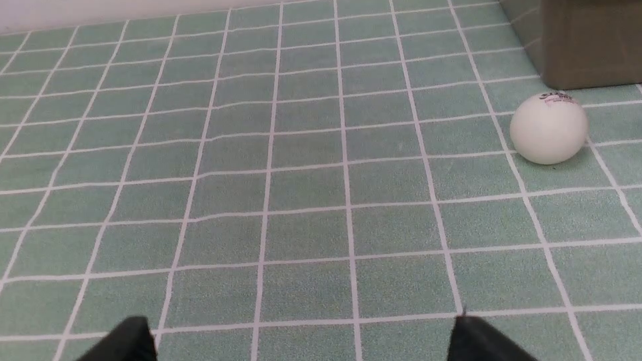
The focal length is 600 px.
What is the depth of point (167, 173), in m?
0.388
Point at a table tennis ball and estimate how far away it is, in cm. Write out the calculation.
Location: (548, 121)
Edges: (537, 95), (560, 161)
Size in pixels = sqrt((560 - 537)**2 + (161 - 95)**2) = 70 px
True size ~ 3.9 cm
Depth = focal length * true size / size in pixels = 600 * 3.9 / 70 = 33.4 cm
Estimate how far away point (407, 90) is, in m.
0.425
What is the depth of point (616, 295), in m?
0.279
